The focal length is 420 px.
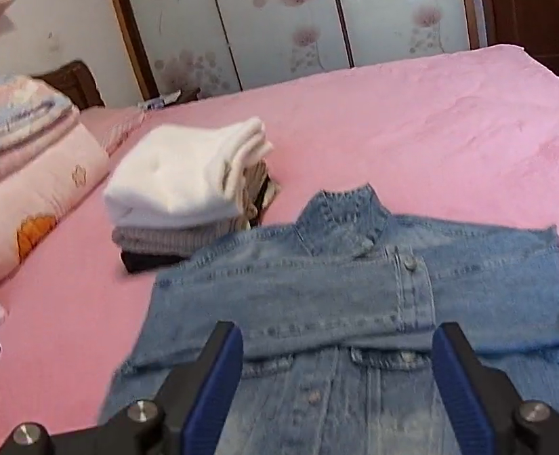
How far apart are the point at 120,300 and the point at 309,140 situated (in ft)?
2.023

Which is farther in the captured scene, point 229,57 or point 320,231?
point 229,57

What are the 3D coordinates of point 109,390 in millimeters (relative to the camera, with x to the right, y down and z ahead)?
(-235, 216, 499)

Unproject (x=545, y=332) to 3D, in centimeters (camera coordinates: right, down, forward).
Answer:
(27.7, 11.4, 36.4)

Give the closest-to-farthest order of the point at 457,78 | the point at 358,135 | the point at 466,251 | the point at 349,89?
the point at 466,251
the point at 358,135
the point at 457,78
the point at 349,89

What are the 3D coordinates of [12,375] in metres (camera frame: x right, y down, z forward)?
(-0.473, 0.251, 0.581)

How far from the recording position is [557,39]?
223.3 centimetres

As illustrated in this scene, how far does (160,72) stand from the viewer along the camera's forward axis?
256.2 centimetres

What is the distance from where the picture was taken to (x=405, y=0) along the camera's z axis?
193.4 cm

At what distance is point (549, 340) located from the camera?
354 millimetres

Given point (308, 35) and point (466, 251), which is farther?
point (308, 35)

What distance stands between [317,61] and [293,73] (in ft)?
0.532

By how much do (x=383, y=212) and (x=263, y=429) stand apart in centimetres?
37.8

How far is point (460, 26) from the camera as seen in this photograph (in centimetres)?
192.5

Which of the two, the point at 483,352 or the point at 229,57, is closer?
the point at 483,352

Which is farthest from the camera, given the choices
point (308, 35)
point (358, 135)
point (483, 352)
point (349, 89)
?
point (308, 35)

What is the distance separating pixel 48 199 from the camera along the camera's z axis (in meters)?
1.049

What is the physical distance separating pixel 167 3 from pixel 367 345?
8.242 ft

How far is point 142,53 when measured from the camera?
8.198ft

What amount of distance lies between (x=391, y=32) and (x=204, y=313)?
203.3 centimetres

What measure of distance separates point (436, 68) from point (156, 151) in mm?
1044

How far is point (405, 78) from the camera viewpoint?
132.0 centimetres

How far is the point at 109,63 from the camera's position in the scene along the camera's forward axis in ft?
7.496
